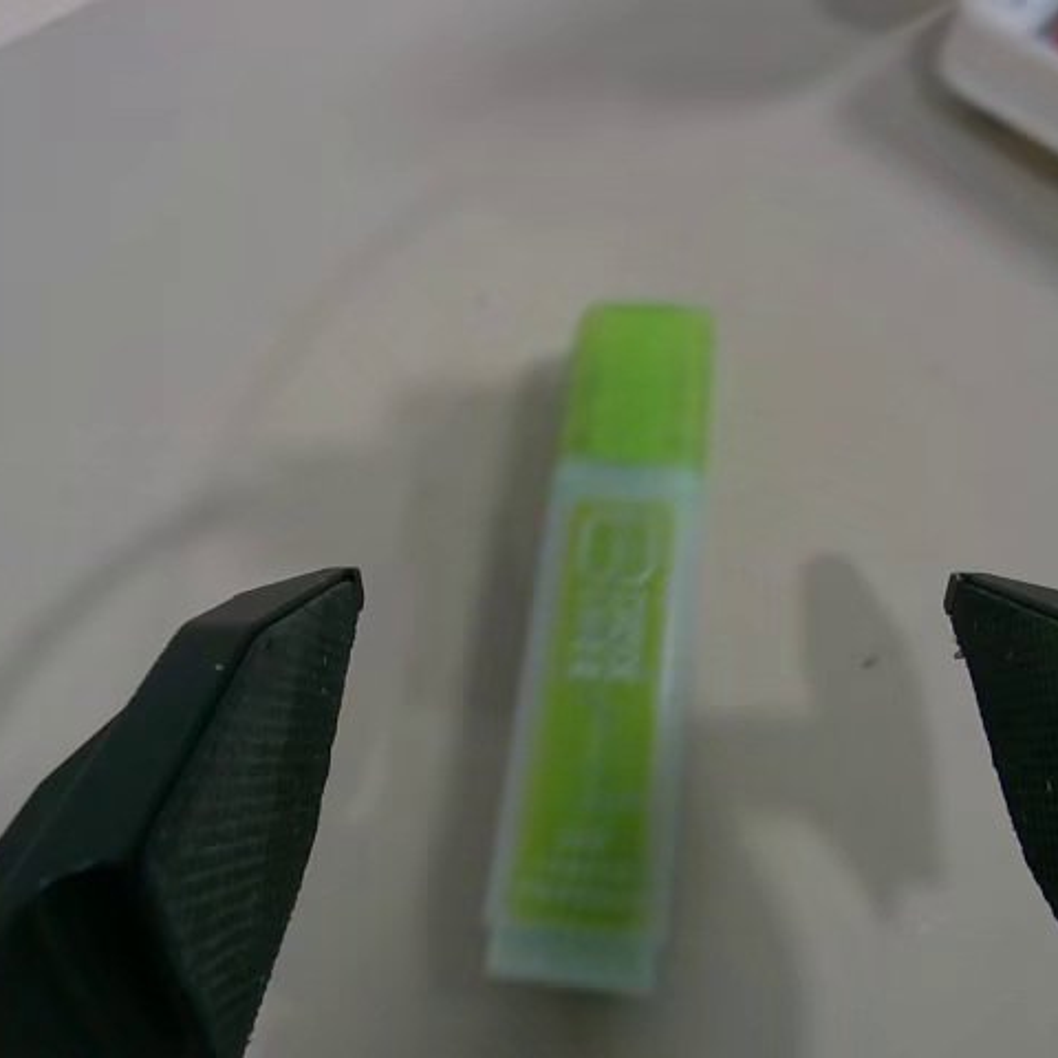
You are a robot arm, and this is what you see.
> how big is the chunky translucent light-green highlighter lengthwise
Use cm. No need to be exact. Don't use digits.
Ten centimetres.
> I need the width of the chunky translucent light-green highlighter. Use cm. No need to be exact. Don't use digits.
Two centimetres.
